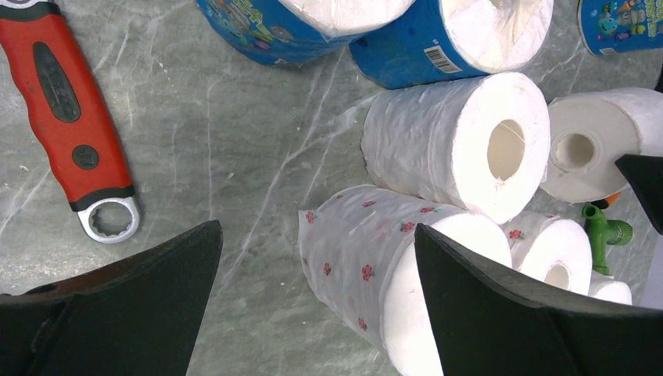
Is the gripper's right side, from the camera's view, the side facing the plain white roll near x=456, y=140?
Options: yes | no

yes

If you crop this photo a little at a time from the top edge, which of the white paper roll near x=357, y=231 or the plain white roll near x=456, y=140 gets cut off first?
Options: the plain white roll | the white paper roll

the plain white roll

